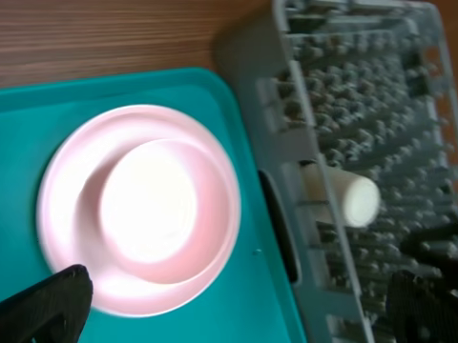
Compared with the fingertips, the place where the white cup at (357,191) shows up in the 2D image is higher.
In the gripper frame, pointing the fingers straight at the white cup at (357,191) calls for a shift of 12.7 centimetres to the right and 9.3 centimetres down.
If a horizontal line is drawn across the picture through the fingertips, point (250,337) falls below it.
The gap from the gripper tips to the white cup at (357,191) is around 27.2 centimetres.
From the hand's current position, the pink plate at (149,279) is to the left.
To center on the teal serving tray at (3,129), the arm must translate left.
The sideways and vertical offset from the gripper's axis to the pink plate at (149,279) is 7.7 centimetres to the left and 12.5 centimetres down.
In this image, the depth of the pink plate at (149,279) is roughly 26.2 centimetres.
